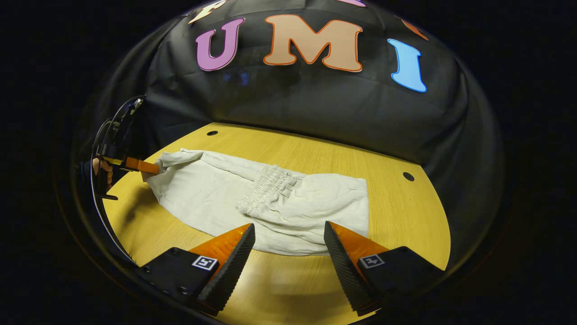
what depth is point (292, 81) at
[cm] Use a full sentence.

Measured from the camera, point (292, 81) is 40.5cm away.

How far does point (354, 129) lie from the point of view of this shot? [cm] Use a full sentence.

The distance from the camera to point (354, 129) is 46.6cm.

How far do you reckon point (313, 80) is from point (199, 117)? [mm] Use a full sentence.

The Euclidean distance from point (313, 80) to point (199, 117) measures 587mm.

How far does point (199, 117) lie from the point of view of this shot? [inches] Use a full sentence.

The camera sees point (199, 117) at a depth of 23.6in.

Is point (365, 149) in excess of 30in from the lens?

nope

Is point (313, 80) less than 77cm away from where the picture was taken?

yep

